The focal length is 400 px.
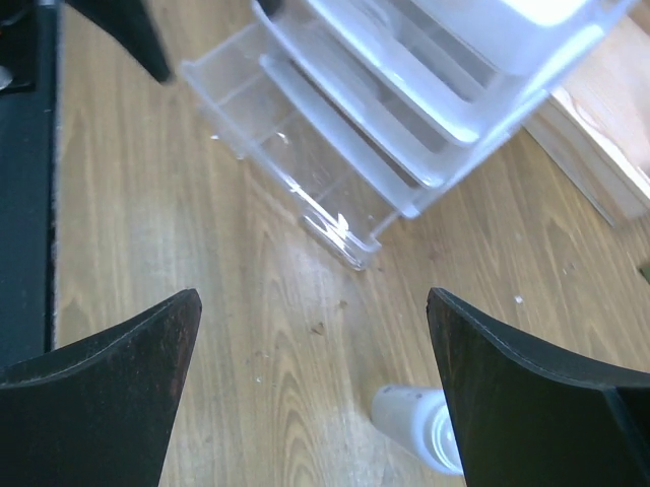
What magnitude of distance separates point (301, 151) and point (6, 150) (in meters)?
0.277

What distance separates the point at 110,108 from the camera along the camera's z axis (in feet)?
1.291

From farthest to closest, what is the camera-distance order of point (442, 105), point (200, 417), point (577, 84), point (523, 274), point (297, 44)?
point (577, 84), point (523, 274), point (297, 44), point (200, 417), point (442, 105)

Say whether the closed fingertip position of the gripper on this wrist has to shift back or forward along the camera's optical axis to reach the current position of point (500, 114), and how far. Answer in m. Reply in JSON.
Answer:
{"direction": "forward", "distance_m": 0.095}

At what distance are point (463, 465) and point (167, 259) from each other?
12.03 inches

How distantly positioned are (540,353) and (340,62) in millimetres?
287

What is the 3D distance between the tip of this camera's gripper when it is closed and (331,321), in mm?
205

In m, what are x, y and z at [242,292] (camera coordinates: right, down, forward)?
(-0.075, 0.041, 0.349)

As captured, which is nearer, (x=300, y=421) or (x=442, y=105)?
(x=442, y=105)

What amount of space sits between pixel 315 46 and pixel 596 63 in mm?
350

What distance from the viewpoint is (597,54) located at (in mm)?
462

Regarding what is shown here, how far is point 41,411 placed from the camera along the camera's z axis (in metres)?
0.067

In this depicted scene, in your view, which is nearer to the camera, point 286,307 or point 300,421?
point 300,421

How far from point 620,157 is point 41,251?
52.8 centimetres

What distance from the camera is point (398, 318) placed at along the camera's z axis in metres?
0.353

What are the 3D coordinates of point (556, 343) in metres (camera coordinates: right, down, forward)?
(0.207, 0.089, 0.358)

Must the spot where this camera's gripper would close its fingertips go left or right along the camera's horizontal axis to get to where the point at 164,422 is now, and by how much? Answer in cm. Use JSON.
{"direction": "left", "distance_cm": 4.2}

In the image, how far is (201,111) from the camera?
0.401m

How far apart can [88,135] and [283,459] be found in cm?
34.6

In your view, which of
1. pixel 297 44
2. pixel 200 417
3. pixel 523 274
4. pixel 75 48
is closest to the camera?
pixel 200 417

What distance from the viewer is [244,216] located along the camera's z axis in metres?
0.370

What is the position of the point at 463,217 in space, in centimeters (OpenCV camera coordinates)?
(13.2, -2.7, 38.8)

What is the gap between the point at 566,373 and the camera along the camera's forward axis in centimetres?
6.9

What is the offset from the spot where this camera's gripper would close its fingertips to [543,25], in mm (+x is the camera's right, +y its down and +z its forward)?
(100, -115, 22)

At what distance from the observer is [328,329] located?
346 mm

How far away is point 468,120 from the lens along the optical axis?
25.2cm

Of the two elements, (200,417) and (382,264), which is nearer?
(200,417)
